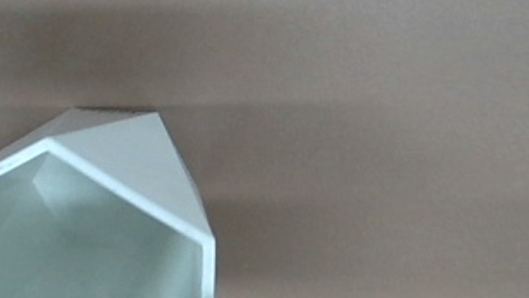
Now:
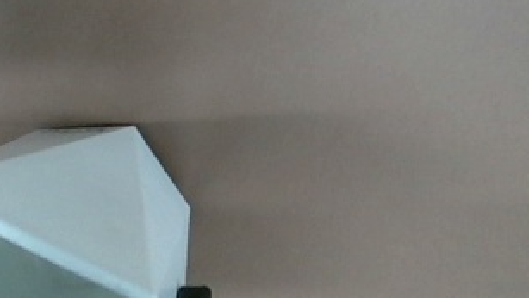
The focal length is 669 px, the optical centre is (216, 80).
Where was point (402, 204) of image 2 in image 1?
[373, 210]
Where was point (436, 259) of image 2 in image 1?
[405, 260]
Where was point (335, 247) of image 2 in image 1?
[315, 250]
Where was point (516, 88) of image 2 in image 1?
[469, 108]
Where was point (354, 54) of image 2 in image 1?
[328, 79]
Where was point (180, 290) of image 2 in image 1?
on the gripper
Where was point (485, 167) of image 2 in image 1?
[444, 178]
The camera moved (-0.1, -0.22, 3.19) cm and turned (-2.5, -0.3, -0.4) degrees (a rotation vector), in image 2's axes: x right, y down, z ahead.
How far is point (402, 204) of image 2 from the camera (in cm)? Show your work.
Match in image 1: (373, 210)
Lens distortion: small
With the camera's turn undone = (373, 210) rotated by (2.5, 0.3, 0.4) degrees = (375, 181)
Shift in x = 375 − 402 = -27 px
Pixels from centre = 375 − 216 = 159 px
Depth = (focal length × move right − pixels from centre × move ahead) / shift = (669 × (-0.1) − 159 × 3.19) / (-27) = (-66.9 − 507.21) / (-27) = -574.11 / (-27) = 21.3 cm
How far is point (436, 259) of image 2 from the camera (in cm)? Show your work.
Match in image 1: (405, 260)
Lens distortion: small
With the camera's turn undone = (405, 260) rotated by (2.5, 0.3, 0.4) degrees = (406, 231)
Shift in x = 406 − 436 = -30 px
Pixels from centre = 406 − 216 = 190 px
Depth = (focal length × move right − pixels from centre × move ahead) / shift = (669 × (-0.1) − 190 × 3.19) / (-30) = (-66.9 − 606.1) / (-30) = -673 / (-30) = 22.4 cm
